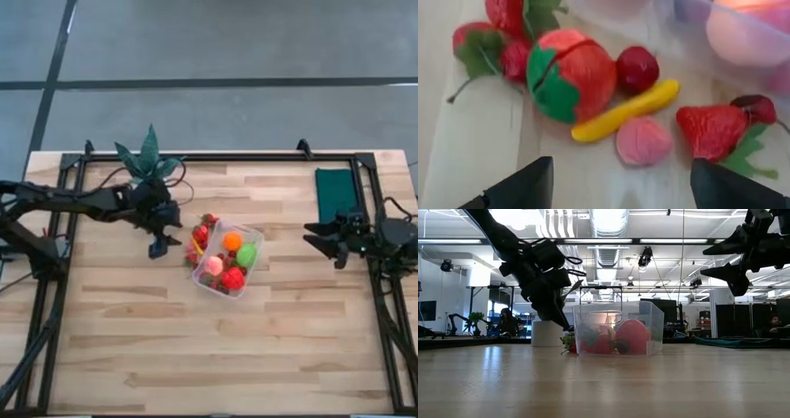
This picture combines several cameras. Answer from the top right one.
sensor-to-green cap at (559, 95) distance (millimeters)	137
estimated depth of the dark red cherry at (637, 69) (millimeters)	163
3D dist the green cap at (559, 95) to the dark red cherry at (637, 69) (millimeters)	49
